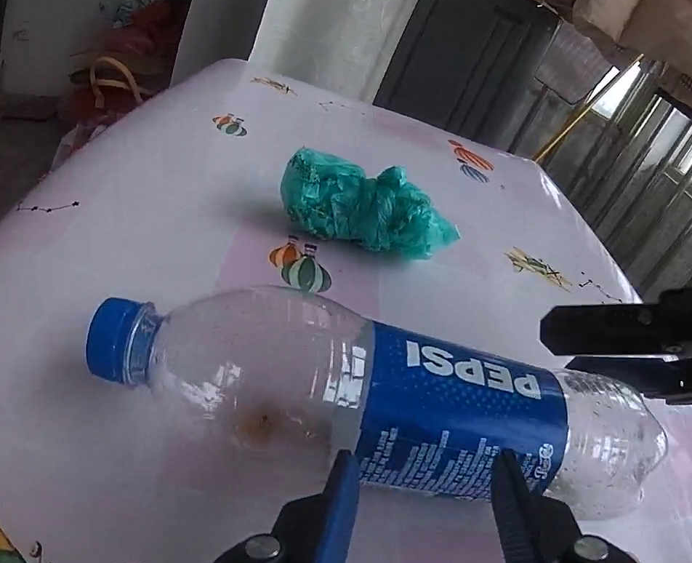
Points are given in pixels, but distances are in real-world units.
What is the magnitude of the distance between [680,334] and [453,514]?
0.12 meters

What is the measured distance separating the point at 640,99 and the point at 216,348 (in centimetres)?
182.0

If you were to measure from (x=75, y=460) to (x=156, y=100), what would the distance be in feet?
1.25

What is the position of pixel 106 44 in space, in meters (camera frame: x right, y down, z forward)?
(-0.739, -0.735, 1.083)

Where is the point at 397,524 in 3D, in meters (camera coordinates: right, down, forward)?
(0.018, 0.092, 0.155)

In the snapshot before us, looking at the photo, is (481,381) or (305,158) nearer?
(481,381)

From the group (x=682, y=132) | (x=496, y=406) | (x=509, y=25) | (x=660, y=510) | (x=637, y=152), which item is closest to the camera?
(x=496, y=406)

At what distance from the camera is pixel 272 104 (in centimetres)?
48.8

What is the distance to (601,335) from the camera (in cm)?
14.1

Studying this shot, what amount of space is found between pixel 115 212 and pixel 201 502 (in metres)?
0.19

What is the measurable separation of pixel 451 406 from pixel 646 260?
1376 millimetres

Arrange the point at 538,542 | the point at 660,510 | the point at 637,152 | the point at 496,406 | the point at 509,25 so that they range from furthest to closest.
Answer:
the point at 637,152
the point at 509,25
the point at 660,510
the point at 496,406
the point at 538,542

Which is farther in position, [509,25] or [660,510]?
[509,25]

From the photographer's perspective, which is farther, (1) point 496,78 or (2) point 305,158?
(1) point 496,78

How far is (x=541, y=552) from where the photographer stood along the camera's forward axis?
0.220 ft

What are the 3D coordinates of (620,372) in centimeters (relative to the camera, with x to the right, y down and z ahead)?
(11.0, 3.4, 15.5)

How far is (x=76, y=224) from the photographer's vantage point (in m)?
0.23

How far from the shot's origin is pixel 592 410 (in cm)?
13.9

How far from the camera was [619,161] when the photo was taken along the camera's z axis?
56.37 inches

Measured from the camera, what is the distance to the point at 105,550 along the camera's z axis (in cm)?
11.3

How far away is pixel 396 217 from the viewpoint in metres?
0.28

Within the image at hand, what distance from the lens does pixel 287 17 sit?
0.75 meters

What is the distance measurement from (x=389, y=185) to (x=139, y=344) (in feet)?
0.62
